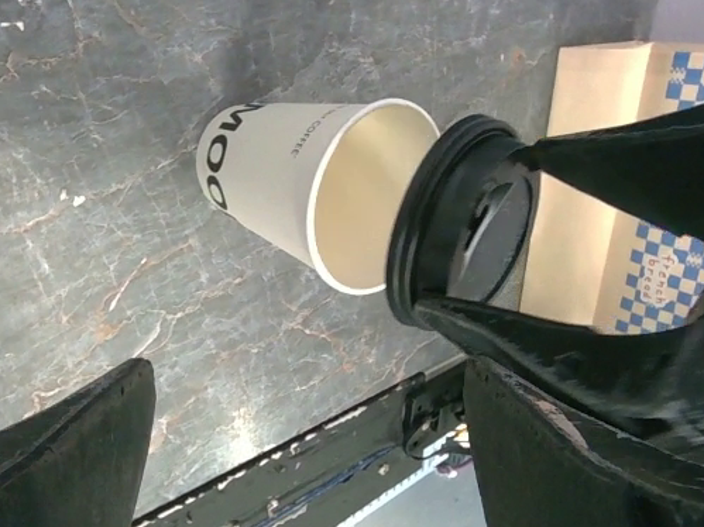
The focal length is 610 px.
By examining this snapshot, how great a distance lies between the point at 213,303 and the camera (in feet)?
1.198

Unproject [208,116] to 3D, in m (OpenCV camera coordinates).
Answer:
(-0.077, -0.079, 0.326)

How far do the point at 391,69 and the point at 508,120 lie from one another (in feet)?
0.518

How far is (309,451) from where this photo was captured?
18.65 inches

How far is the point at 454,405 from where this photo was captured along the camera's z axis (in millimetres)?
591

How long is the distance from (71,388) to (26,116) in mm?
141

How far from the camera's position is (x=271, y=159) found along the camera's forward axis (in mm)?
272

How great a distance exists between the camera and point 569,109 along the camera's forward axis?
565mm

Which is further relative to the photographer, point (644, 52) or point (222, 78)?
point (644, 52)

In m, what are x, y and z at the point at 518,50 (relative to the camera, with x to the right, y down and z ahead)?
(0.134, -0.173, 0.512)

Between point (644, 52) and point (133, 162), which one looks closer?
point (133, 162)

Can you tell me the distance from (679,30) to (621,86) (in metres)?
0.211

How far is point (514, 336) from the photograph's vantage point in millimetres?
183

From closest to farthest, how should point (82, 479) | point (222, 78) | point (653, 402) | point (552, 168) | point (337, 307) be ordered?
point (82, 479) → point (653, 402) → point (552, 168) → point (222, 78) → point (337, 307)

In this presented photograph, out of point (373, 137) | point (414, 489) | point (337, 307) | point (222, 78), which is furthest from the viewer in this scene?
point (414, 489)

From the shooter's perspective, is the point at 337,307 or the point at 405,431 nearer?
the point at 337,307

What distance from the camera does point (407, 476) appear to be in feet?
1.934

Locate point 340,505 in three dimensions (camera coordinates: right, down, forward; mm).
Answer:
(-10, 211, 521)

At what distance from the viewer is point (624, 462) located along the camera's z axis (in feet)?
0.276

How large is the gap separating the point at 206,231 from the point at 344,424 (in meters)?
0.227

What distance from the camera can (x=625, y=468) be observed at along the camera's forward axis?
81 millimetres

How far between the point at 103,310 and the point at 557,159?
23.1cm

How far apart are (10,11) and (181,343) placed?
19.1cm
